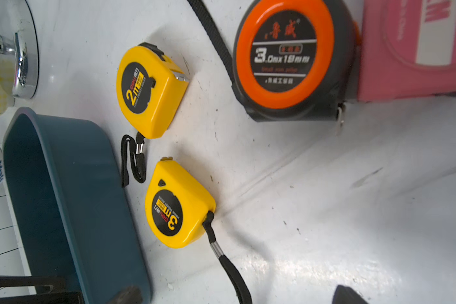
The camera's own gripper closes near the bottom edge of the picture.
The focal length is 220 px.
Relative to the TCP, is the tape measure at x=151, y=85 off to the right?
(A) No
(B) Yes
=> A
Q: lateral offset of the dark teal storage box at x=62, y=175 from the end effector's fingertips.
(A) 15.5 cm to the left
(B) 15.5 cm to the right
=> A
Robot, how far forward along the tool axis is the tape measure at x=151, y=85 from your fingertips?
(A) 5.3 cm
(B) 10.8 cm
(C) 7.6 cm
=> B
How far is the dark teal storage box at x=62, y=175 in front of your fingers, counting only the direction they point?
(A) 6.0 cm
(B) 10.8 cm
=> B
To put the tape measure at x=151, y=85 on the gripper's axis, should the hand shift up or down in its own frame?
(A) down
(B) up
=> B
